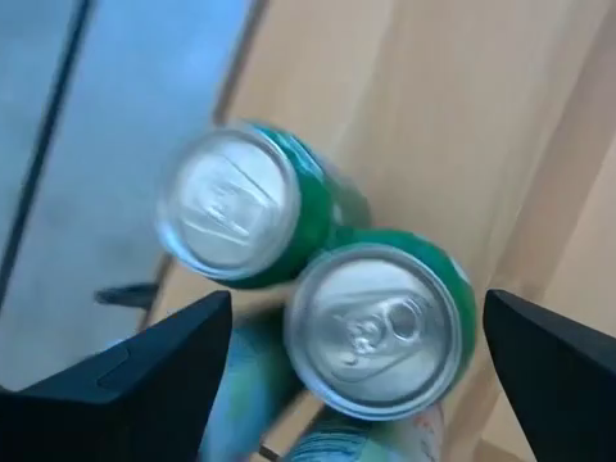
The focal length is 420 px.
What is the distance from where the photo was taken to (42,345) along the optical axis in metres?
1.566

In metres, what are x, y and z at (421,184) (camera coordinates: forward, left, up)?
(0.248, -0.068, 0.028)

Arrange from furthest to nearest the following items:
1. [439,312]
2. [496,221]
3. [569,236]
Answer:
[569,236] → [496,221] → [439,312]

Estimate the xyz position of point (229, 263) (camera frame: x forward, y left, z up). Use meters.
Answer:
(0.145, 0.027, -0.011)

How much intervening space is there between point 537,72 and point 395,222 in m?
0.115

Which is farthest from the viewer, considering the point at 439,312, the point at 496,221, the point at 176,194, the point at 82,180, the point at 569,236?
the point at 82,180

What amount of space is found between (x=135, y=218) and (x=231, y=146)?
4.641ft

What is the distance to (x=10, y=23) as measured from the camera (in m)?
1.644

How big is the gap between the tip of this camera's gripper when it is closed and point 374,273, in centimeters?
2.5

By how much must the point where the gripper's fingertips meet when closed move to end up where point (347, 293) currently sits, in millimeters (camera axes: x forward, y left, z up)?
(24, -1, 0)

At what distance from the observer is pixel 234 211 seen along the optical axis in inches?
5.80

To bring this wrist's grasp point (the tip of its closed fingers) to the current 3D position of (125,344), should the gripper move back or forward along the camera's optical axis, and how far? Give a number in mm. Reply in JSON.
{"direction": "back", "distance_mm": 35}

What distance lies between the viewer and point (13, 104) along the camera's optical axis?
1638 mm

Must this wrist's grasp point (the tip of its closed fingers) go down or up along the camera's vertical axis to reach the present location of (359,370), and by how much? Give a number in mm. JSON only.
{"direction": "down", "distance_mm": 23}

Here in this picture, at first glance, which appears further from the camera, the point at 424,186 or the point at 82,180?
the point at 82,180

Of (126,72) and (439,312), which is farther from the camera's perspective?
(126,72)

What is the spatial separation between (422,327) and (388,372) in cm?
1.7

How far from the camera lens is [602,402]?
0.065 meters

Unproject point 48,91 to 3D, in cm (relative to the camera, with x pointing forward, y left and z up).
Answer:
(158.9, 99.0, 53.1)

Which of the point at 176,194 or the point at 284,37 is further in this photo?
the point at 284,37

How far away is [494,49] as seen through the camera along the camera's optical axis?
0.238m

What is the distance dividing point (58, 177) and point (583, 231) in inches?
67.86

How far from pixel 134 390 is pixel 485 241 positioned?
21.7cm

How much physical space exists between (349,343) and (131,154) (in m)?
1.504

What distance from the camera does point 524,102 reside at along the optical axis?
0.762 feet

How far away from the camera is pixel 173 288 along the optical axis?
0.299 m

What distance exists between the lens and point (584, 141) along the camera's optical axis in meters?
0.260
